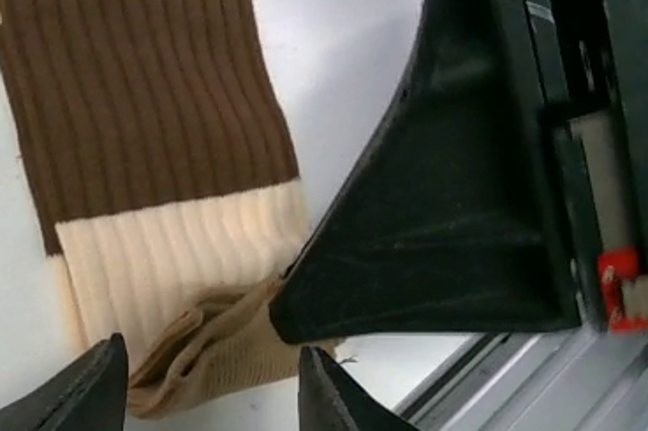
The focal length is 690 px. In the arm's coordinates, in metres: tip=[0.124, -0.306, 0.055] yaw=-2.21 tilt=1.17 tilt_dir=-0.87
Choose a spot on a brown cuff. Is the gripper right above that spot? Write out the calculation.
Brown cuff: pixel (224, 347)
Going straight down, the gripper lands at: (142, 373)
Offset right in the image ≈ 0.022 m
Offset up in the image ≈ 0.009 m
Image right, in the arm's axes = (cos(yaw), sin(yaw)) = (cos(-2.21), sin(-2.21)) = (-0.597, -0.803)
Image up, in the arm's axes = (-sin(yaw), cos(yaw)) = (0.803, -0.597)
Move = offset right × image right + offset up × image up = 0.022 × (-0.597, -0.803) + 0.009 × (0.803, -0.597) = (-0.006, -0.023) m
Target = tip + move = (0.124, -0.306) + (-0.006, -0.023) = (0.118, -0.329) m
Distance to move = √((-0.006)² + (-0.023)²) = 0.024 m
Lined up (within 0.02 m)? 0.024 ≥ 0.02, so no
